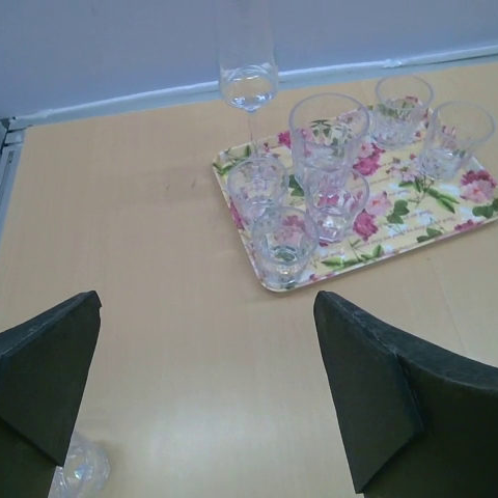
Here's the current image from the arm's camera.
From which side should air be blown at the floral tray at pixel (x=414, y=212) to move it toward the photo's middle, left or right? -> Right
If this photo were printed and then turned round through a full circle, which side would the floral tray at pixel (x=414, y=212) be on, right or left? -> Right
